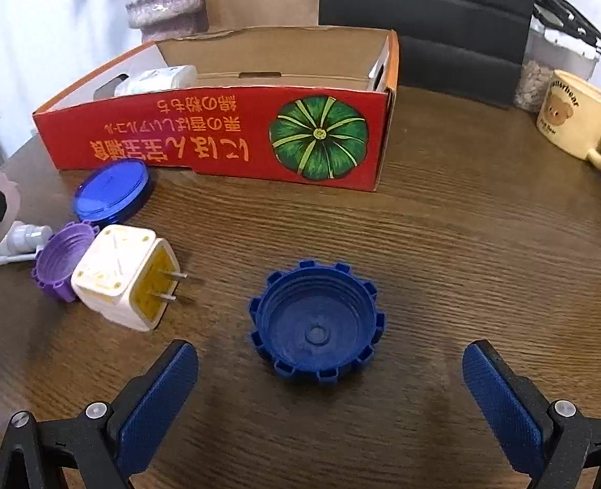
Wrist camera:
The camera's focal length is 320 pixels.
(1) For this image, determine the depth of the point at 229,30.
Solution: Estimated at 331 millimeters.
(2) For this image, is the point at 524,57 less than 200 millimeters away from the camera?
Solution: no
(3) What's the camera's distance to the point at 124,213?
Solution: Maybe 193 millimeters.
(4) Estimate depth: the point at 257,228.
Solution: I'd say 185 millimeters.
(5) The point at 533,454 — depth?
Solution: Approximately 48 millimeters.
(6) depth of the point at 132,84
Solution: The point at 132,84 sits about 283 millimeters away.
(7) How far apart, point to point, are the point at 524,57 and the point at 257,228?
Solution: Around 374 millimeters, point to point.
